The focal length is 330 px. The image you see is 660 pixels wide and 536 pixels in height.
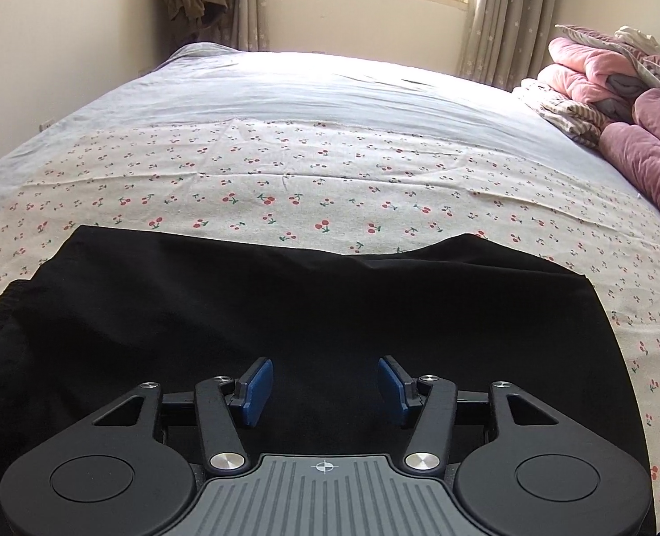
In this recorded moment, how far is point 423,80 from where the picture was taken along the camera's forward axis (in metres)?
0.972

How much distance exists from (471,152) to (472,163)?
5.1 cm

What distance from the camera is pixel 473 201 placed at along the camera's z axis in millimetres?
361

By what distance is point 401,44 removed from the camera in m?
1.941

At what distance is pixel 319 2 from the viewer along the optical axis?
69.21 inches

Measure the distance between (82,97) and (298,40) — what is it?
1.491m

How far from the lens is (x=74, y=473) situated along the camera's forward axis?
0.136ft

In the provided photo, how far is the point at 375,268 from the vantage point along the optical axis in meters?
0.220

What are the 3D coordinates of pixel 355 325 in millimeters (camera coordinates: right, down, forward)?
(16, 35, 201)

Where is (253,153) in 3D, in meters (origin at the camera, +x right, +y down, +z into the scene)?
(-0.095, -0.144, 0.391)

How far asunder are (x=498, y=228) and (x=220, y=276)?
28.4 centimetres

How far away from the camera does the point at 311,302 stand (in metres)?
0.204

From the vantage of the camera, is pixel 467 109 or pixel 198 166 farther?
pixel 467 109

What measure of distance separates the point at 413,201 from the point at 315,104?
0.369 meters

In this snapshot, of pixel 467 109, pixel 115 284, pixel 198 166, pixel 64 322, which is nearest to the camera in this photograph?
pixel 64 322

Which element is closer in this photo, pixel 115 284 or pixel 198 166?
pixel 115 284

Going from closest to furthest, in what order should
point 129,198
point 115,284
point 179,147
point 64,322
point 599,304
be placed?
point 64,322
point 115,284
point 599,304
point 129,198
point 179,147

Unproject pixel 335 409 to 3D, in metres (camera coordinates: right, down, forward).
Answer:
(0.003, 0.074, 0.163)

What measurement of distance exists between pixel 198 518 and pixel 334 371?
0.464 ft

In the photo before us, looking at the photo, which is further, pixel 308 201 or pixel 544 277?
pixel 308 201

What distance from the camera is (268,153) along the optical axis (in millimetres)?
393

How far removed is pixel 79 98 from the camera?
1133mm

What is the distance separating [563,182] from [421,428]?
600 millimetres
